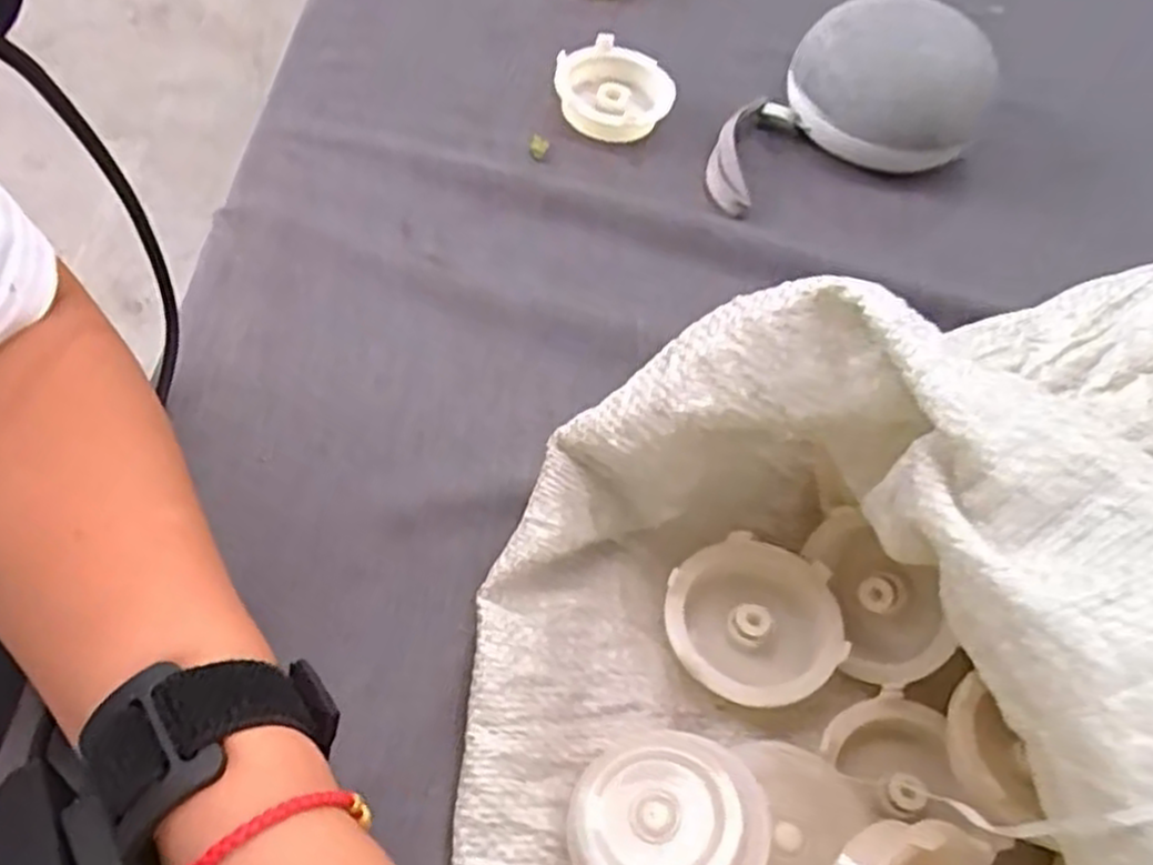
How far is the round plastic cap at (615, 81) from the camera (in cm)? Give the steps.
Edge pixels: (554, 88), (675, 88)
Actual span ≈ 6.0 cm
Span in pixels = 675 − 554 = 121 px
Focal length ≈ 880 px
Depth = focal length × actual span / span in pixels = 880 × 6.0 / 121 = 43.6 cm
